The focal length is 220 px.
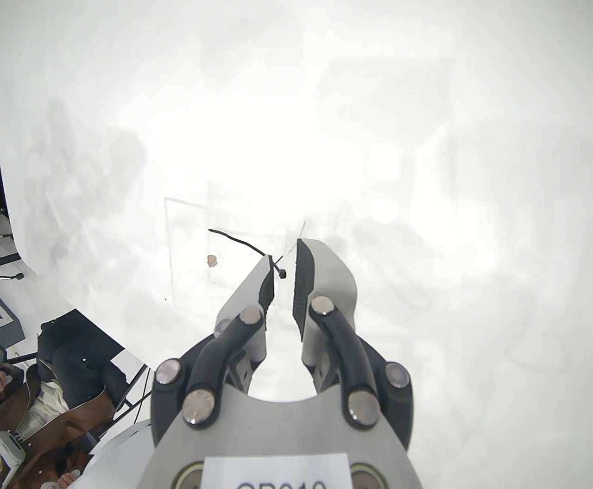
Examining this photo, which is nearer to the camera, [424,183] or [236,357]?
[236,357]

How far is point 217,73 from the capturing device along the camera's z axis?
0.152 metres

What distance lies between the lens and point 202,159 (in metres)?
0.178

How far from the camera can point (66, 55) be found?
191 mm

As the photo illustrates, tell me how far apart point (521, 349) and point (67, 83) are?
0.458 metres

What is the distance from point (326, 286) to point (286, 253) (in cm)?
9.1

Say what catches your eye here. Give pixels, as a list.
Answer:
- clear plate (189,250)

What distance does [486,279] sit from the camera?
5.42 inches

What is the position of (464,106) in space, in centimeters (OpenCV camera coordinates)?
(9.4, -7.4, 11.4)

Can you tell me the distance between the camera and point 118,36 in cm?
16.7

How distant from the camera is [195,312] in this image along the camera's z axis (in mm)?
242

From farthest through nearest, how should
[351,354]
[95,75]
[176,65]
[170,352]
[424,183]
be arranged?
[170,352] > [95,75] > [176,65] > [424,183] > [351,354]

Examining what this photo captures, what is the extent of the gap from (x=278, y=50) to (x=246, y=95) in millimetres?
34

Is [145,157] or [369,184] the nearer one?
[369,184]

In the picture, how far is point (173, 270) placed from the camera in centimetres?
23.3

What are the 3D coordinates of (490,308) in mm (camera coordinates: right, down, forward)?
(132, 45, 142)

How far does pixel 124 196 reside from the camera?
0.727 ft
